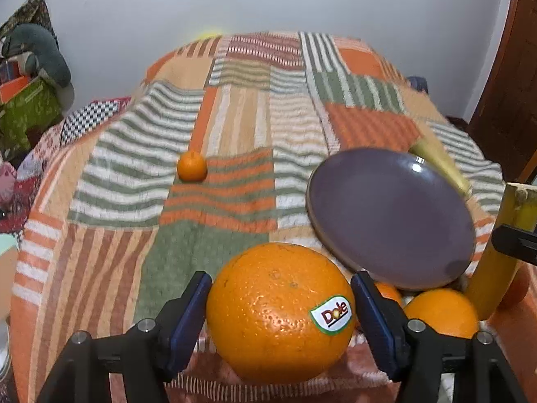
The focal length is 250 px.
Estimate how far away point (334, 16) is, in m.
1.069
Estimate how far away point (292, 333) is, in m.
0.081
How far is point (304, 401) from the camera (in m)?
0.126
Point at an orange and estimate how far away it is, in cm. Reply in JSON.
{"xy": [442, 313], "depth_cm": 13.3}
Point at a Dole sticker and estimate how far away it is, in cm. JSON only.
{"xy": [332, 315], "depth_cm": 8.8}
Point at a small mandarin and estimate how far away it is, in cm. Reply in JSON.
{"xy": [191, 166], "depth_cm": 26.3}
